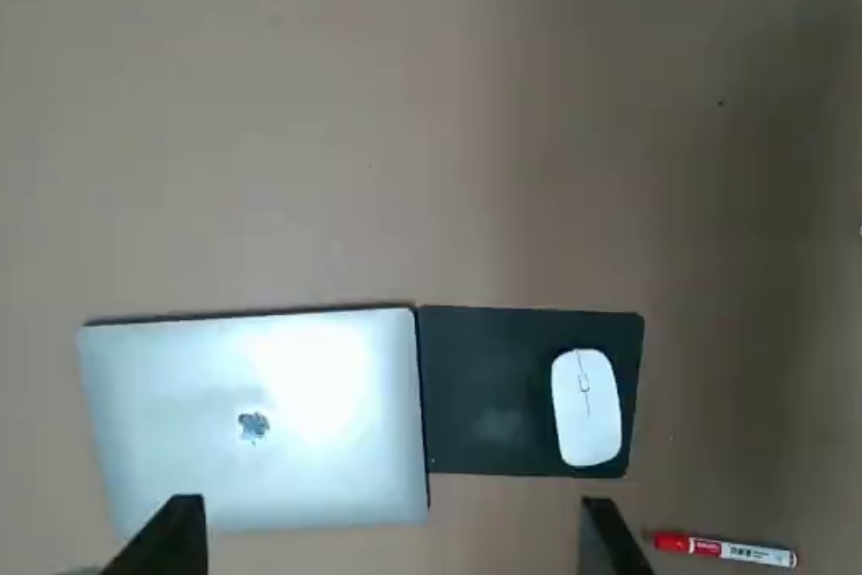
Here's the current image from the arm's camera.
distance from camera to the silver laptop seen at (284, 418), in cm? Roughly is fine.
approximately 58 cm
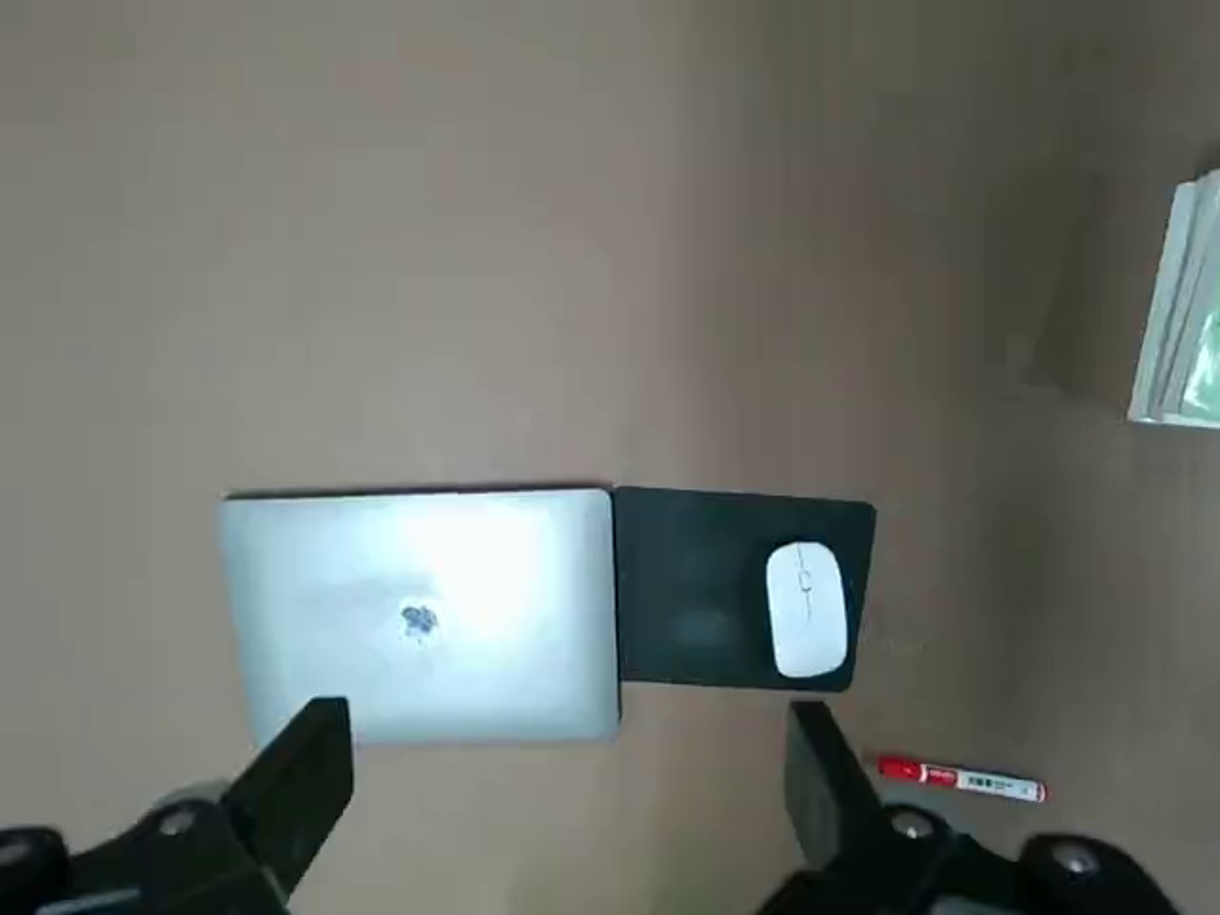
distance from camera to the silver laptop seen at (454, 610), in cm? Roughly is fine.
approximately 58 cm
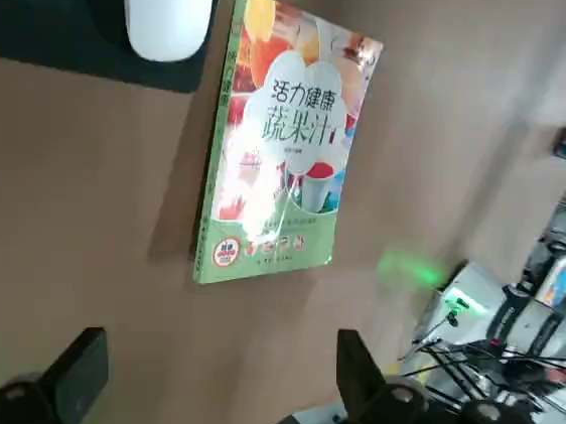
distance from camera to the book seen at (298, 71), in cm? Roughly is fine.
approximately 34 cm
